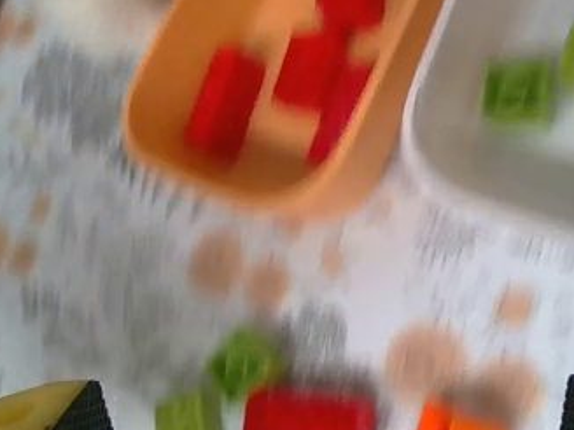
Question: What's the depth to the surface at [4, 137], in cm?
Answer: 57.7

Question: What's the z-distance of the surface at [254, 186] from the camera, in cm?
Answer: 41.8

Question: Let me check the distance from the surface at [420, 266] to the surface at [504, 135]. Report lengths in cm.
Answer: 8.1

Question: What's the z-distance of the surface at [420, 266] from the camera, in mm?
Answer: 358

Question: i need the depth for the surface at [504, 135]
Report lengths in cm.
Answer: 34.7

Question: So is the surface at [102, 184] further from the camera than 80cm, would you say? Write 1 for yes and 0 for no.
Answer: 0

